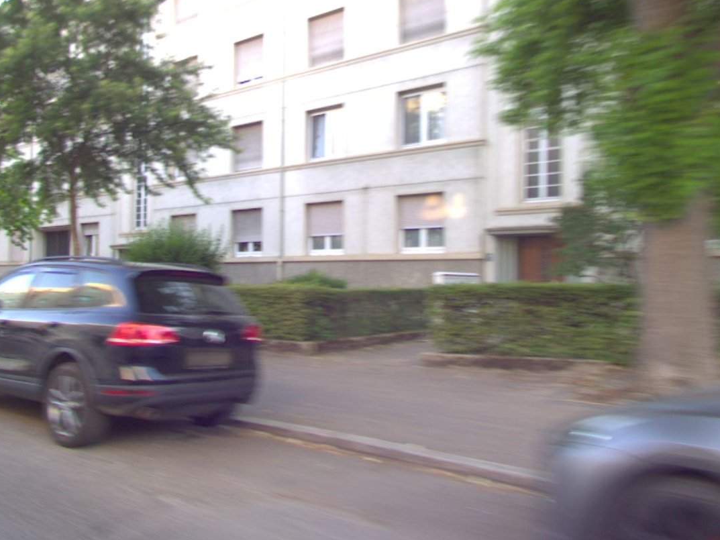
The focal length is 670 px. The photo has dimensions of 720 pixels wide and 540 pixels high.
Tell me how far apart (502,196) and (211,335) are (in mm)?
13272

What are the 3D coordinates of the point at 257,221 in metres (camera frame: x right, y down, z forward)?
(-3.64, -1.68, 23.41)

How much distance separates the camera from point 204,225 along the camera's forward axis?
2484cm

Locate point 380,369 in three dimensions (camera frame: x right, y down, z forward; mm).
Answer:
(307, 1513, 10572)

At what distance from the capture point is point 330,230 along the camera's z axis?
2148cm

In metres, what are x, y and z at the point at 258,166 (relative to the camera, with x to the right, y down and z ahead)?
(-3.65, -3.57, 23.50)

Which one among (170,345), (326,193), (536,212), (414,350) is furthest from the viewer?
(326,193)

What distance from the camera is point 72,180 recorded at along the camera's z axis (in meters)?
17.1

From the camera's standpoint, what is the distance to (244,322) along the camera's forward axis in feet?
21.6

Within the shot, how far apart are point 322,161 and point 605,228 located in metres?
10.8

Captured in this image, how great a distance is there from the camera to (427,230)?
1944 cm

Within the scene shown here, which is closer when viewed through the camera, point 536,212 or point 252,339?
point 252,339

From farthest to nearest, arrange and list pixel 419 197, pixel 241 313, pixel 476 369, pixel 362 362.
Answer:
pixel 419 197 > pixel 362 362 > pixel 476 369 > pixel 241 313

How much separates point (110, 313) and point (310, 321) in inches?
274

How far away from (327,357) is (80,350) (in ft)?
22.7

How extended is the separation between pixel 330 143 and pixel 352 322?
9.26 m

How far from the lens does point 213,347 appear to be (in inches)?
239

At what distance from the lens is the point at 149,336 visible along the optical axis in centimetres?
562

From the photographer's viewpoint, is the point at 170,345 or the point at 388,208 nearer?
the point at 170,345

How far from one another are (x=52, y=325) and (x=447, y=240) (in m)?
13.7

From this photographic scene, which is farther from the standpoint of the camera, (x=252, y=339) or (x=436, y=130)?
(x=436, y=130)

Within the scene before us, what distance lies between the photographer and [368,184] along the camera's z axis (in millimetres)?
20360

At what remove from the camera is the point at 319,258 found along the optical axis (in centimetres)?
2141
